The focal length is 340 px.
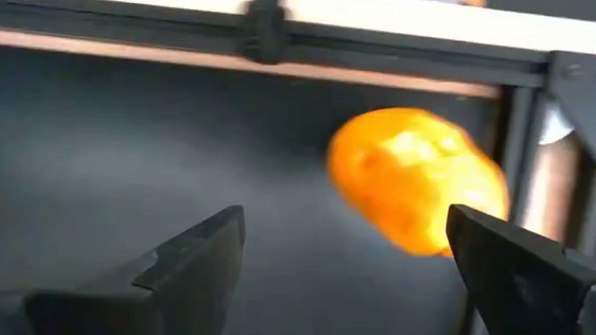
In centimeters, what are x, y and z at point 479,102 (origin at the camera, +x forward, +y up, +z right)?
(20.1, 4.0, 11.1)

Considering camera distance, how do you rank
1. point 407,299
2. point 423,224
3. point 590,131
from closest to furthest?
point 423,224
point 590,131
point 407,299

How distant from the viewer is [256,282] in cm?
22.9

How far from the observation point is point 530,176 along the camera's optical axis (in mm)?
192

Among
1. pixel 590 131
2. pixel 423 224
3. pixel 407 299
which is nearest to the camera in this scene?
pixel 423 224

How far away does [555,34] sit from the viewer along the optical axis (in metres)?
0.182

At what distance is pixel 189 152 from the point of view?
21.9cm

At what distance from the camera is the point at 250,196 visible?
0.722ft

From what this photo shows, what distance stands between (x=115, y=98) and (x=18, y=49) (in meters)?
0.065

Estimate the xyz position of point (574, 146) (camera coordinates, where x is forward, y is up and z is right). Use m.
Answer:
(0.190, 0.012, 0.163)

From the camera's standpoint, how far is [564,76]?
7.03 inches

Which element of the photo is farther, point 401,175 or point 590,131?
point 590,131

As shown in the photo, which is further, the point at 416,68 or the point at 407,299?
the point at 407,299

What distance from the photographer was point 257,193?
0.720 feet

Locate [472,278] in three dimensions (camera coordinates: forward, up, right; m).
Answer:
(0.089, -0.030, 0.047)

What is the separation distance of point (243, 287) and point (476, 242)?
0.176 meters

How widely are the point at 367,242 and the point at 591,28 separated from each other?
18.0cm

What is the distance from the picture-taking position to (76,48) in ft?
0.702

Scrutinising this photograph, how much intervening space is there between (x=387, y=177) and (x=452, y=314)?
0.408 ft

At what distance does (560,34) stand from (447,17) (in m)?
0.066

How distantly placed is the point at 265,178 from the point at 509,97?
0.504 feet

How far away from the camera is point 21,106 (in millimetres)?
223
